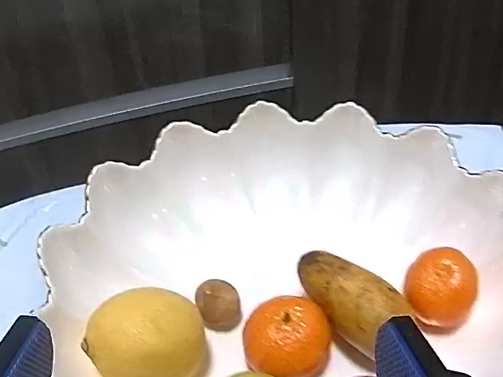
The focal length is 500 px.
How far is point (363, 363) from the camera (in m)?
0.256
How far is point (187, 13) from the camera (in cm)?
56.9
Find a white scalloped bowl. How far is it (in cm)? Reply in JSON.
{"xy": [219, 190], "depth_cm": 33.9}
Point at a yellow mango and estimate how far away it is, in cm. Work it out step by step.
Location: (352, 302)
Endpoints: (326, 316), (370, 271)
Apparent size = √((370 - 326)² + (316 - 271)²) = 63 px
Actual size ≈ 3.2 cm
Distance = focal length × actual size / apparent size = 500 × 3.2 / 63 = 25.4 cm
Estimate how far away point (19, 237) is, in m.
0.363
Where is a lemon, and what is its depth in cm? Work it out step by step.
Location: (143, 338)
Endpoints: (82, 346), (205, 336)
Apparent size = √((205 - 82)² + (346 - 336)²) = 123 px
Actual size ≈ 6.1 cm
Distance = focal length × actual size / apparent size = 500 × 6.1 / 123 = 24.8 cm
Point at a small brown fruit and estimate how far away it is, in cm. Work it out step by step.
Location: (219, 305)
Endpoints: (210, 279), (228, 331)
Apparent size = √((228 - 210)² + (331 - 279)²) = 55 px
Actual size ≈ 3.2 cm
Distance = focal length × actual size / apparent size = 500 × 3.2 / 55 = 29.1 cm
